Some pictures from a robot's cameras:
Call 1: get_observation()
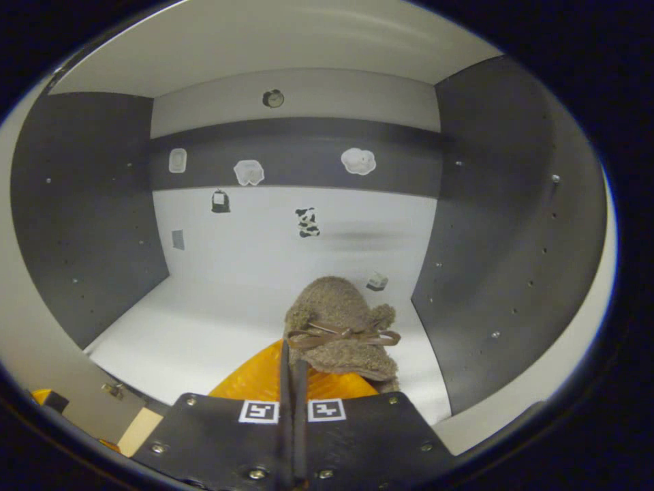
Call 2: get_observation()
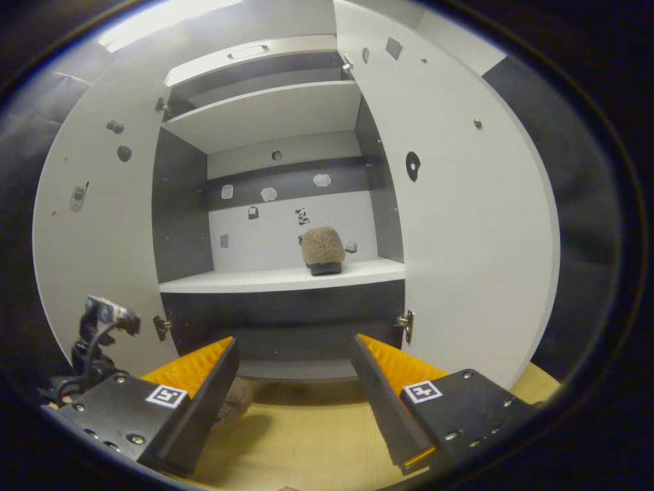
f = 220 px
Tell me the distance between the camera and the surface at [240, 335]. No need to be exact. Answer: 48 cm
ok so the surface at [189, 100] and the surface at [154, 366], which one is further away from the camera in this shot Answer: The surface at [189, 100]
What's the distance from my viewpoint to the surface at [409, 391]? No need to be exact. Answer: 7 cm
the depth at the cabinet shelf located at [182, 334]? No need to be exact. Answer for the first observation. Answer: 25 cm
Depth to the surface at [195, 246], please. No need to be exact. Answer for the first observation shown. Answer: 35 cm
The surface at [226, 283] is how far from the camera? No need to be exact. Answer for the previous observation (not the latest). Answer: 38 cm
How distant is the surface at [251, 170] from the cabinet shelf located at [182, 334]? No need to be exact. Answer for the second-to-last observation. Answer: 30 cm
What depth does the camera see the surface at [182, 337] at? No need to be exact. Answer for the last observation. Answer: 36 cm
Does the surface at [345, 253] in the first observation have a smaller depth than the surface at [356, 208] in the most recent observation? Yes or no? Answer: Yes
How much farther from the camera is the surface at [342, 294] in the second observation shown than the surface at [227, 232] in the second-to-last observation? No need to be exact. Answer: 24 cm
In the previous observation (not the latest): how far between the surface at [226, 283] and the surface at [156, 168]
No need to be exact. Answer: 29 cm
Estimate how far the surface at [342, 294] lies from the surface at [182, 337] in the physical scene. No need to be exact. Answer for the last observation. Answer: 43 cm
